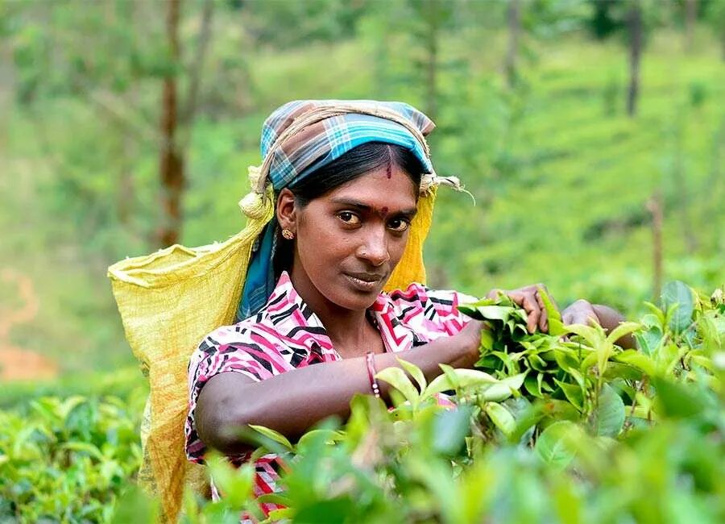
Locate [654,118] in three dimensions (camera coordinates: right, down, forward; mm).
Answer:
(5215, -2568, 18062)

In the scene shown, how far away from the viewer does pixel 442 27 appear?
8.62 meters

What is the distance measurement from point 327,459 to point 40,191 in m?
11.8

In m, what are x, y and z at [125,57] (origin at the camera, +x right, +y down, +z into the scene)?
(-2.07, -1.78, 8.80)

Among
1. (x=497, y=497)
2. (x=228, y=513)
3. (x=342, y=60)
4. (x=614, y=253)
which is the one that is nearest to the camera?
(x=497, y=497)

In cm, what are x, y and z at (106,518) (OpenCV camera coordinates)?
(-52, 52, 205)

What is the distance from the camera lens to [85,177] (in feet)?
40.2

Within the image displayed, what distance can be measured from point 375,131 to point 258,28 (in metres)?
12.6

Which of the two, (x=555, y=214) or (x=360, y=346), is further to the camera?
(x=555, y=214)

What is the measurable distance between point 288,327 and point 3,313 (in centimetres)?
1722

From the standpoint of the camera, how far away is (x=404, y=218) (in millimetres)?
1763

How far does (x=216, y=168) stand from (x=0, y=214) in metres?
7.62

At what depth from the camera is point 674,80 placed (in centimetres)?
2038

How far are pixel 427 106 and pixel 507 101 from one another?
1.65 meters

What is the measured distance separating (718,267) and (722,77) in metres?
13.9

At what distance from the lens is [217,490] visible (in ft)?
5.31

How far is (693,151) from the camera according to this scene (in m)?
15.4

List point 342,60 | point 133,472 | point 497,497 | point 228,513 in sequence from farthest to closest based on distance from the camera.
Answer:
point 342,60, point 133,472, point 228,513, point 497,497

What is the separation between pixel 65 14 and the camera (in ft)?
28.1

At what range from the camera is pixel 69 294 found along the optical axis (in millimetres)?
17000

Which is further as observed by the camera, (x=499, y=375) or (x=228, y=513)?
(x=499, y=375)

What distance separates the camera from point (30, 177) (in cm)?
1986

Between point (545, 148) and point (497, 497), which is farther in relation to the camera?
point (545, 148)
